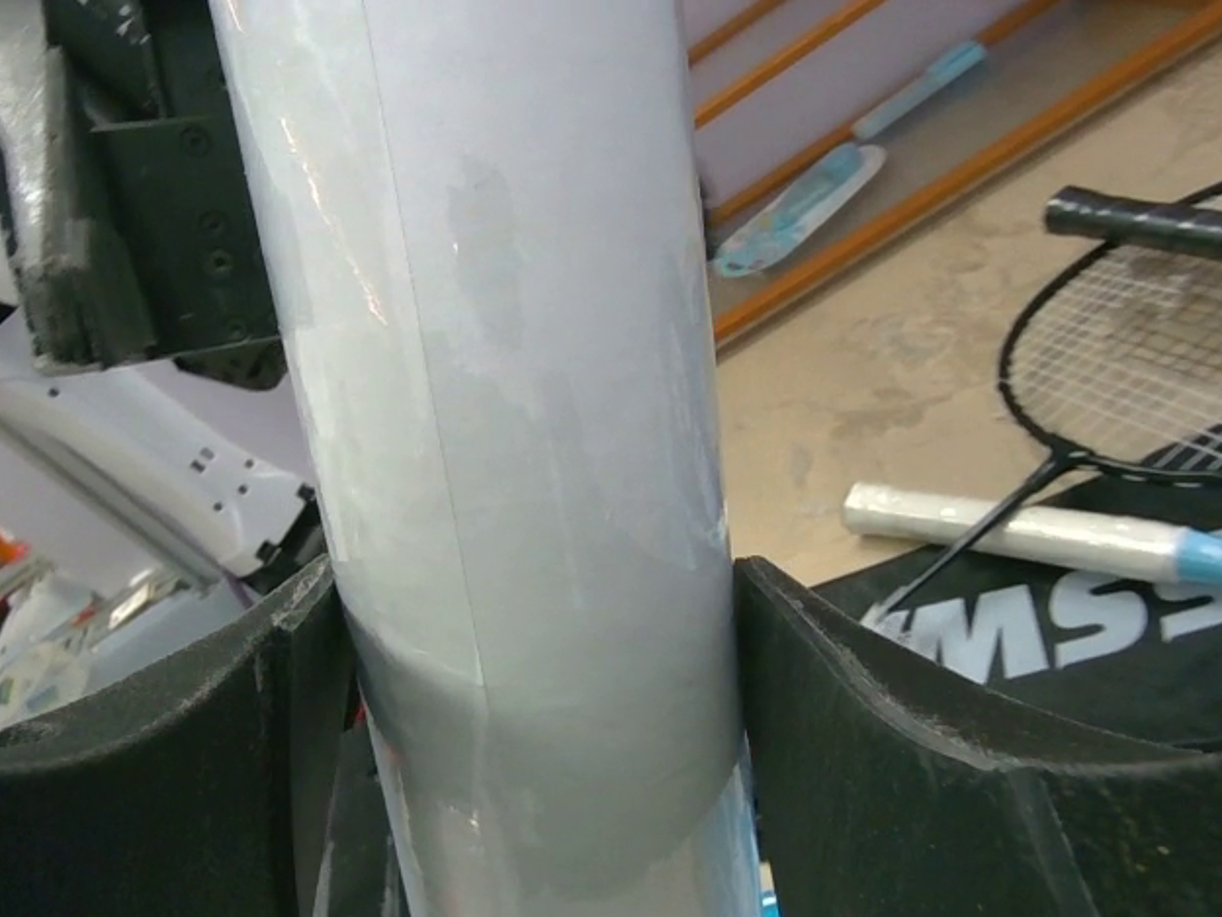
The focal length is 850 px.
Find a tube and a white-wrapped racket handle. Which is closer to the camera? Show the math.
Tube: at (468, 126), depth ≈ 8.9 cm
White-wrapped racket handle: at (1117, 546), depth ≈ 36.5 cm
Depths: 8.9 < 36.5
Answer: tube
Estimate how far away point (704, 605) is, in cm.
11.4
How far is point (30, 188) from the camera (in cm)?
12.7
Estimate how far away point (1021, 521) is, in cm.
39.8
